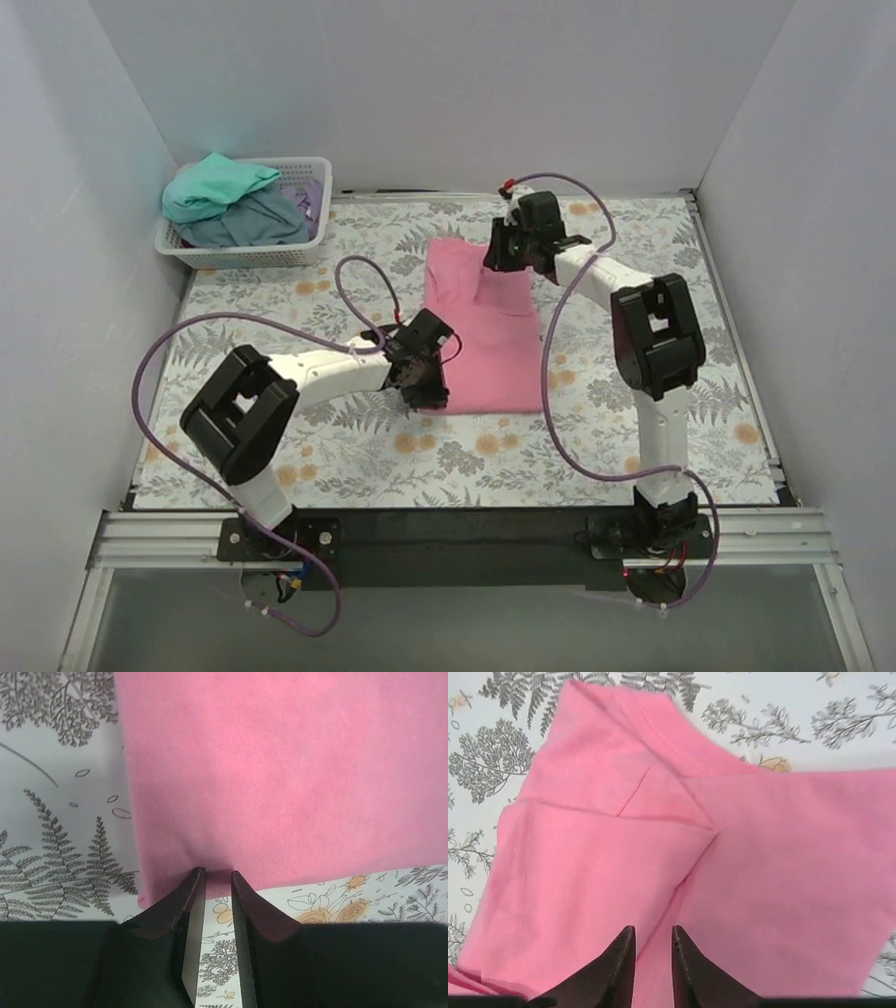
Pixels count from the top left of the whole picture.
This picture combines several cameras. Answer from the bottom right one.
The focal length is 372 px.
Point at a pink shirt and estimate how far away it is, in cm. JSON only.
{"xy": [807, 864], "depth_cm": 18.8}
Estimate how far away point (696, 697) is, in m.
0.207
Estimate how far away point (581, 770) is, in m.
0.229
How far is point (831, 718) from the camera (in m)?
0.185
